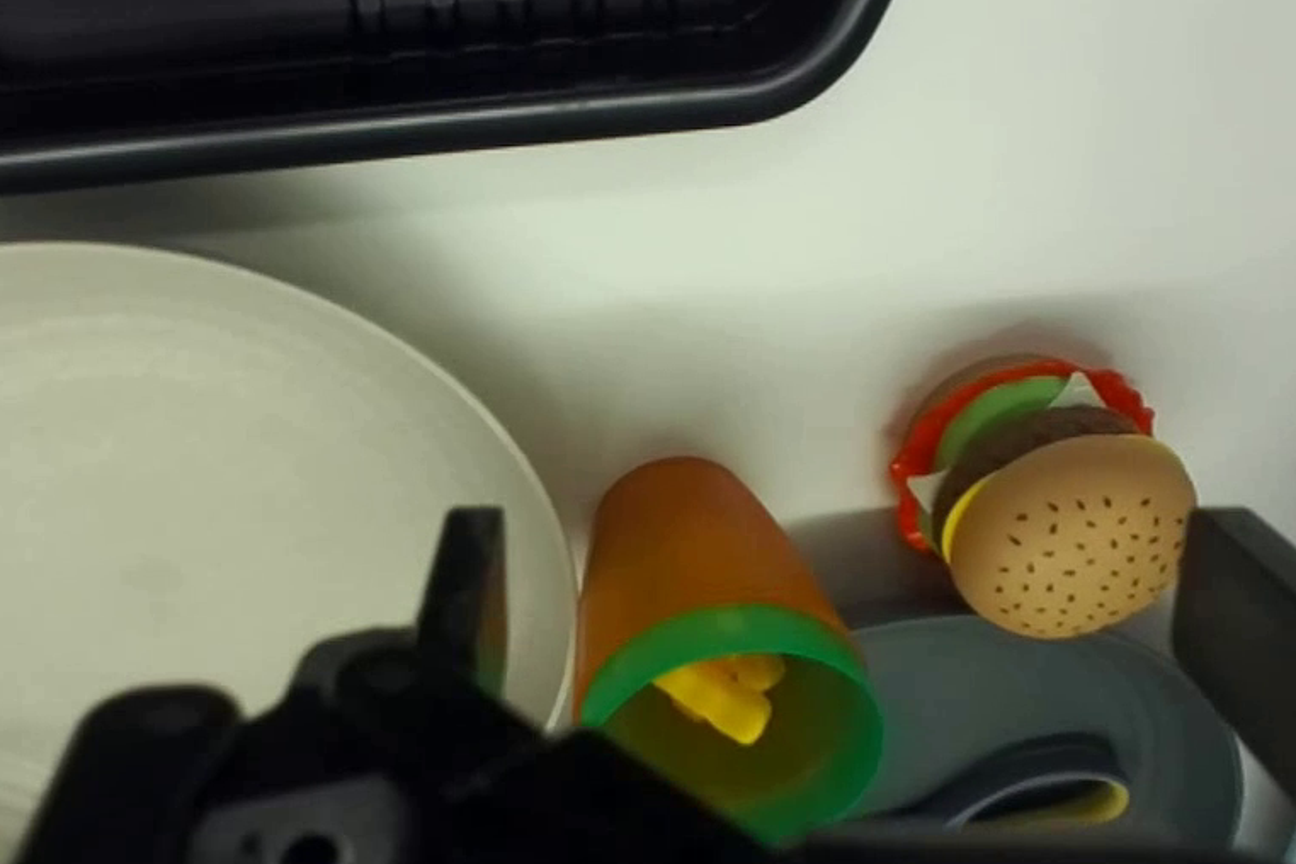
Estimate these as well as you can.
<question>Compare the depth of the grey pan at (985, 689) and the toy burger at (1045, 490). Which is farther? Reply in plain English.</question>
<answer>Checking the grey pan at (985, 689) against the toy burger at (1045, 490), the farther from the camera turns out to be the grey pan.</answer>
<question>What does the toy burger at (1045, 490) measure across? Reply in plain English.</question>
<answer>To grasp the toy burger at (1045, 490), the gripper must open about 8 cm.</answer>
